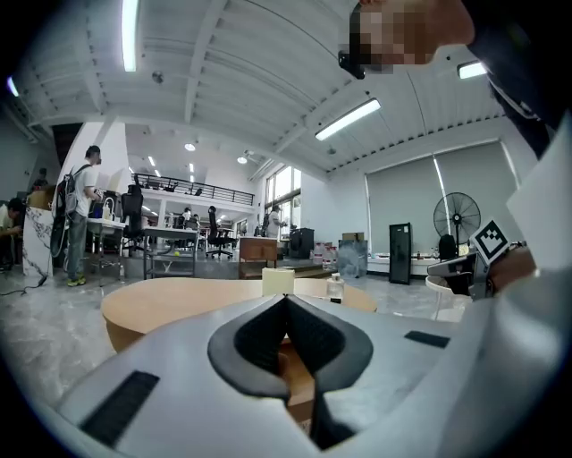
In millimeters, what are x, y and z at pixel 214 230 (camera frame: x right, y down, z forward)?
(-1626, 40, 2880)

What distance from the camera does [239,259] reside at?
2306mm

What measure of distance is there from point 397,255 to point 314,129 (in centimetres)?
287.9

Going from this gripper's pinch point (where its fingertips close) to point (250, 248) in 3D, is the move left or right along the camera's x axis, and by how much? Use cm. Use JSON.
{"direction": "left", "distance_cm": 57.4}

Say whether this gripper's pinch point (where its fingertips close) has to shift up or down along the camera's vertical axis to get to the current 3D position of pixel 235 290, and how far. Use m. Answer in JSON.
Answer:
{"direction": "down", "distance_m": 0.218}

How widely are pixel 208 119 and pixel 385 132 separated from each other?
11.737ft

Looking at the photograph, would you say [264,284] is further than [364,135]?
No

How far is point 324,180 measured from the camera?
402.7 centimetres

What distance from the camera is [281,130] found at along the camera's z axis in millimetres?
2415

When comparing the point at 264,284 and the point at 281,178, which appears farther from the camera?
the point at 281,178

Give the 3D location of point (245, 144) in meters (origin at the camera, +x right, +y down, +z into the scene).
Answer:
(-0.834, -1.761, 2.500)

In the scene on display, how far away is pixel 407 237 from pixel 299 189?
4.03 m

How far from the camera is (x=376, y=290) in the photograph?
1.76m

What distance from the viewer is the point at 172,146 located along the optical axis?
4.30 meters

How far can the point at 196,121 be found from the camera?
6.077 feet

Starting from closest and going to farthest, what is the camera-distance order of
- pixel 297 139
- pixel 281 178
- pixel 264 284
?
1. pixel 264 284
2. pixel 297 139
3. pixel 281 178

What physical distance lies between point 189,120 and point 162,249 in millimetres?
2231

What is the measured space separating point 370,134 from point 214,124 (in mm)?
3183

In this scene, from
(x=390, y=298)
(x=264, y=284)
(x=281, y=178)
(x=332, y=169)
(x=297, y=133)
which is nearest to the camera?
(x=264, y=284)

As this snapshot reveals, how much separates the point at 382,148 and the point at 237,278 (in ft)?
14.17

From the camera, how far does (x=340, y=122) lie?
173.1 cm

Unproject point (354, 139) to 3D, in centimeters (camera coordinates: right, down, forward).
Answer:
(152.3, -197.6, 247.0)

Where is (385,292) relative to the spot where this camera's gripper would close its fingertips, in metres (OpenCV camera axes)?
(1.458, 0.889, 1.488)

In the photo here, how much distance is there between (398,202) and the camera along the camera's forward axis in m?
2.60

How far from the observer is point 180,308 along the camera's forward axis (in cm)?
30.9

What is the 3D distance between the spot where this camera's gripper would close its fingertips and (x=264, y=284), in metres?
0.42
